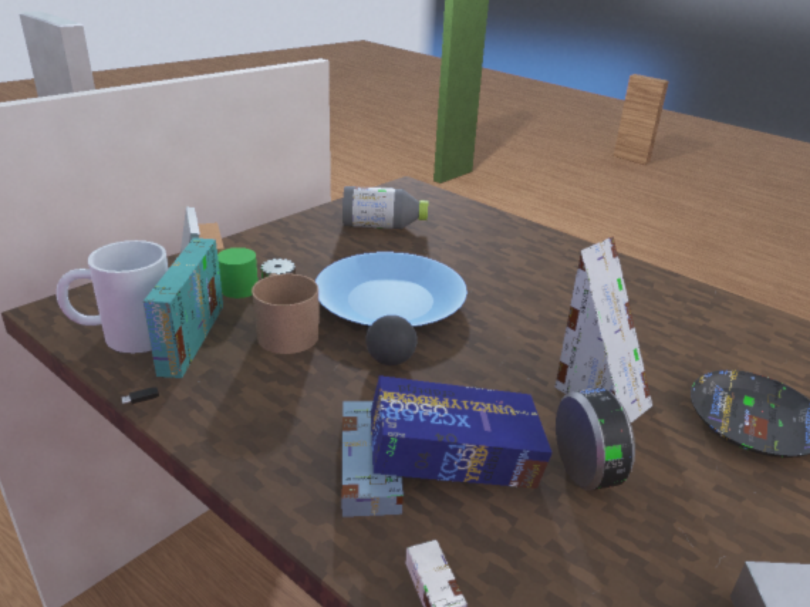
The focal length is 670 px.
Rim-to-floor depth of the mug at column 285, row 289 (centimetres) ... 5.7 cm
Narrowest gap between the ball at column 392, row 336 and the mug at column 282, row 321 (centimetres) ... 6.2 cm
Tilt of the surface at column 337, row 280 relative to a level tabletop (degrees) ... 28 deg
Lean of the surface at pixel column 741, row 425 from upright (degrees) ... 90 deg
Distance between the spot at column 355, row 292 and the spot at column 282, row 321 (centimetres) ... 15.7 cm
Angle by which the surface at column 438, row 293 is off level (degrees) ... 23 deg
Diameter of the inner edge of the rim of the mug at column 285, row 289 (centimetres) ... 6.7 cm
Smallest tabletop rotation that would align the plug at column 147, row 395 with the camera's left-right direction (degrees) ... 28 deg
